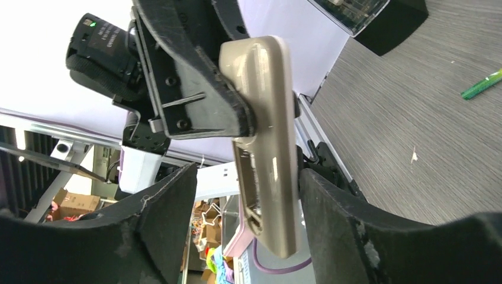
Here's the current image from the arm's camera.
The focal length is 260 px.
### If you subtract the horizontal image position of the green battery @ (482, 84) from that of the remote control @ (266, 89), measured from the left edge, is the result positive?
No.

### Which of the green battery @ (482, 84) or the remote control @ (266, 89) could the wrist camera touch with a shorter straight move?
The remote control.

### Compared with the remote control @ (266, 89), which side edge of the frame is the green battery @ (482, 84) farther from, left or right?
Left.

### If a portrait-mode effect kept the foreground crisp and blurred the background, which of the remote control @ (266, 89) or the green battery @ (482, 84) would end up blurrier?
The green battery.

